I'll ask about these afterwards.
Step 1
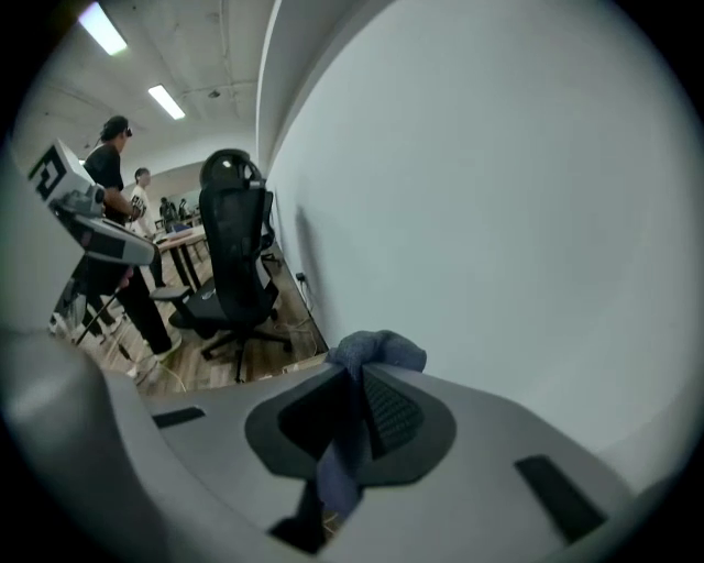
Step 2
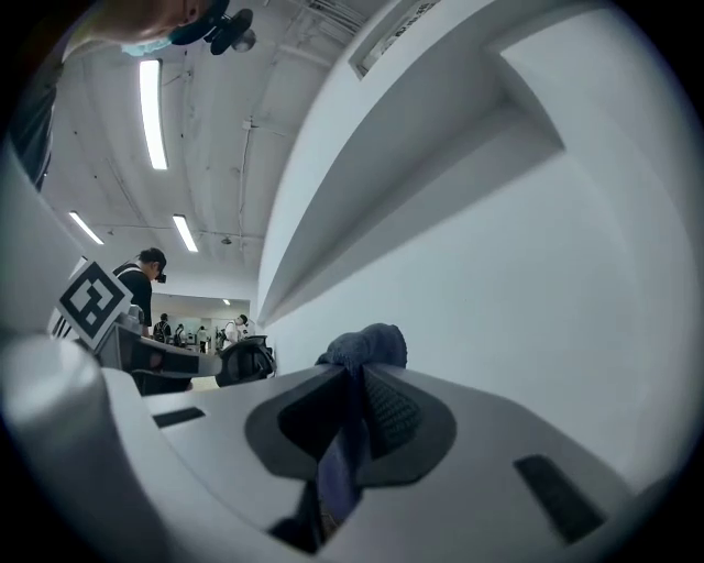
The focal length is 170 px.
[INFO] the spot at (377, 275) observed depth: 41.4 cm.
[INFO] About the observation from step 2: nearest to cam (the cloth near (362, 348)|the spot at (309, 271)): The cloth near (362, 348).
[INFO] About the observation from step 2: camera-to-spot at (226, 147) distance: 128.4 cm.
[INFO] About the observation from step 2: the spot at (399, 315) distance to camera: 34.5 cm.
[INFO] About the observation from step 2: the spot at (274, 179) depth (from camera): 189.2 cm.
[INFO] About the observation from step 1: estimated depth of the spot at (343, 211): 40.7 cm.
